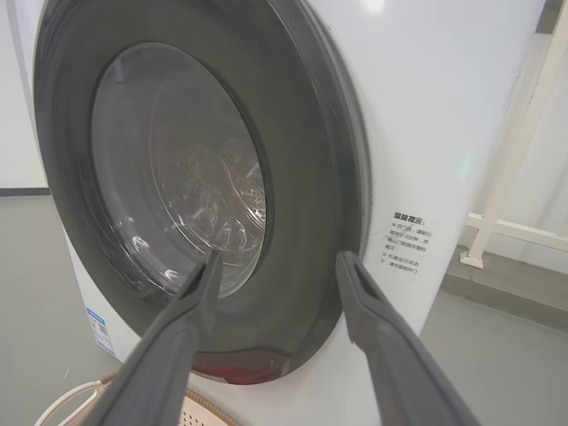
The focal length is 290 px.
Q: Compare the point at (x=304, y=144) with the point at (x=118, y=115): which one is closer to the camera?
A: The point at (x=304, y=144).
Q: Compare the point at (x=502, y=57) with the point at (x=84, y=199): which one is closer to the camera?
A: The point at (x=502, y=57).
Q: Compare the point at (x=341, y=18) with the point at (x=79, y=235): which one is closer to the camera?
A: The point at (x=341, y=18).
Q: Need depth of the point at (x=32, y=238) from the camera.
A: Approximately 106 centimeters.
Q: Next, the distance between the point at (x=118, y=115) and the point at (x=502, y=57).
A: Approximately 38 centimeters.
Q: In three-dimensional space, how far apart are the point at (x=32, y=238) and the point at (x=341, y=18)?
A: Approximately 134 centimeters.
